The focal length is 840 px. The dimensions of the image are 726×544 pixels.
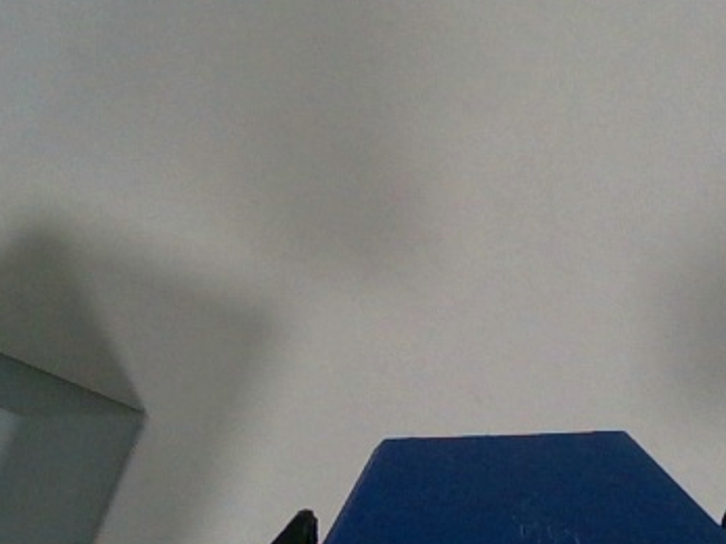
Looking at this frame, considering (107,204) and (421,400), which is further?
(107,204)

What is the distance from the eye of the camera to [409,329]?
261 millimetres

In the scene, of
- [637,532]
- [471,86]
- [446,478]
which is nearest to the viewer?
[637,532]

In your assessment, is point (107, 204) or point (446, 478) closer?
point (446, 478)

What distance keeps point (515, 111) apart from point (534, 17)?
3.2 centimetres

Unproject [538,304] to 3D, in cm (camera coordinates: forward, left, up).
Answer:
(25.7, -5.5, -1.0)

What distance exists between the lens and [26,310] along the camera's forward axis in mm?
277

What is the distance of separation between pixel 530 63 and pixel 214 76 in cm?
10.3

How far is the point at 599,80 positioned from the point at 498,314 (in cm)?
8.2

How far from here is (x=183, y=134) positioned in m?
0.281

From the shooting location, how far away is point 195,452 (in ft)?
0.863

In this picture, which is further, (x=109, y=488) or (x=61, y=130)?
(x=61, y=130)

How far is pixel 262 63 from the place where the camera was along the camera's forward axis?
0.282 metres

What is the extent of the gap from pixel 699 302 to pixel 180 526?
176mm

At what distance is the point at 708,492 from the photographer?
0.241 meters

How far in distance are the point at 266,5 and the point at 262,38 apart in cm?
1.1

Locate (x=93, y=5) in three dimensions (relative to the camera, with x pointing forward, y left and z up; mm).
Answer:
(292, 89, 88)

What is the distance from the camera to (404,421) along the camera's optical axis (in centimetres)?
25.7

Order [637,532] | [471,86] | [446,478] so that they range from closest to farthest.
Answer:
[637,532] < [446,478] < [471,86]

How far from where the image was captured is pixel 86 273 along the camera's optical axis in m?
0.277

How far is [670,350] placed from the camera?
249 mm

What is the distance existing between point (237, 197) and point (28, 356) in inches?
3.32

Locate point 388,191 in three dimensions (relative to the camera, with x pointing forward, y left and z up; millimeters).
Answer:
(269, -8, 25)
